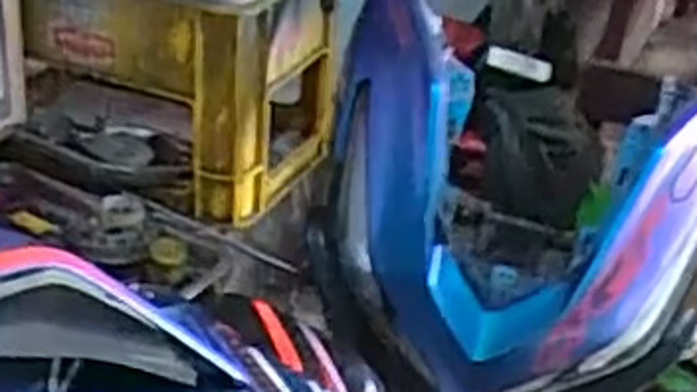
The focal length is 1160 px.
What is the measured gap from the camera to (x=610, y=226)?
1.155m

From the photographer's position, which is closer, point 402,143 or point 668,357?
point 668,357

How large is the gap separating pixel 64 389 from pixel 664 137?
641 millimetres

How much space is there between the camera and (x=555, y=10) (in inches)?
69.10

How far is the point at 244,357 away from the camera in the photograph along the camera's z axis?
918 mm

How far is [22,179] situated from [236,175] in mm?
239

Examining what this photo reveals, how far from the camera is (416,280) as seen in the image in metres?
1.192

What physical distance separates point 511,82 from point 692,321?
0.496 meters

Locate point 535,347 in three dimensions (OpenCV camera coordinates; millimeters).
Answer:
(191, 154, 1177)

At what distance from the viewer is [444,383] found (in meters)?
1.238

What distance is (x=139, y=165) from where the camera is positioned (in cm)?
132.3

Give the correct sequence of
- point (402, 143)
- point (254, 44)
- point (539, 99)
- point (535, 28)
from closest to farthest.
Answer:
point (254, 44) → point (402, 143) → point (539, 99) → point (535, 28)

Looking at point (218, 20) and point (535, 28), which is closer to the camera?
point (218, 20)

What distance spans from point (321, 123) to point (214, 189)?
0.257 metres

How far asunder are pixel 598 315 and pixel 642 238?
0.089m

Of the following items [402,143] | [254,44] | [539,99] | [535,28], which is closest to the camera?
[254,44]

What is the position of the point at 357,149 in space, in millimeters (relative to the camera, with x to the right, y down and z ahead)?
(10, -53, 1322)

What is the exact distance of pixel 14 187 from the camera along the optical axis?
129.6 centimetres

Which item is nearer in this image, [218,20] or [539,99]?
[218,20]

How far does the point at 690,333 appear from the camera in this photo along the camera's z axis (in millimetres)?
1227

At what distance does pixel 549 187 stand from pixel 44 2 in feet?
2.225

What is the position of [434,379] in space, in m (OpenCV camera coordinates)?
(0.093, 0.197, 1.243)

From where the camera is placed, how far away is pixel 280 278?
130.0 centimetres
